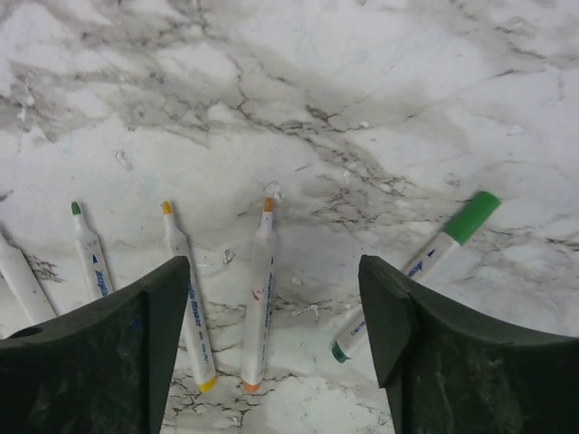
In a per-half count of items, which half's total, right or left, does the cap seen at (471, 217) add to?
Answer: Right
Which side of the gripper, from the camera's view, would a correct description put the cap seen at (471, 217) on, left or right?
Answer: Right
